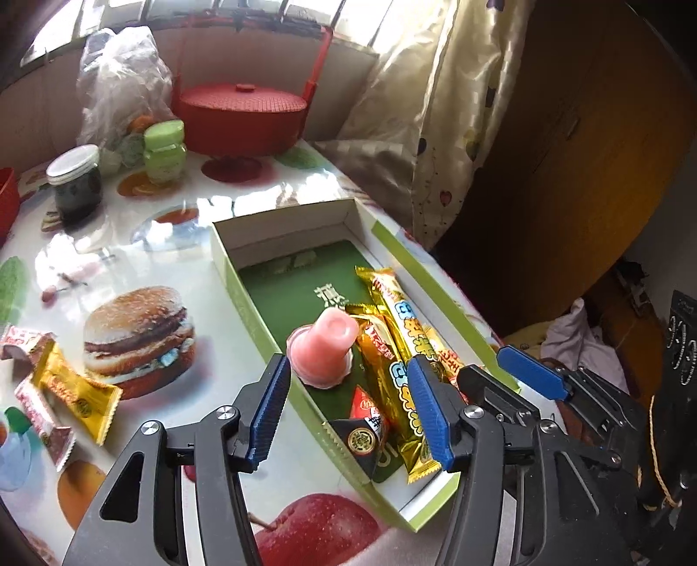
> Depth estimate for the surface at (196, 314), please. Answer in inches.
~7 in
> Which is farther away in this picture, the surface at (265, 239) or the surface at (443, 389)?
the surface at (265, 239)
> Please report the distance between the lens and the surface at (511, 356). Answer in inches.
~6 in
> The surface at (215, 196) — depth, in inches?
~10 in
> Pick the farther one: the surface at (189, 351) or the surface at (359, 444).
the surface at (189, 351)
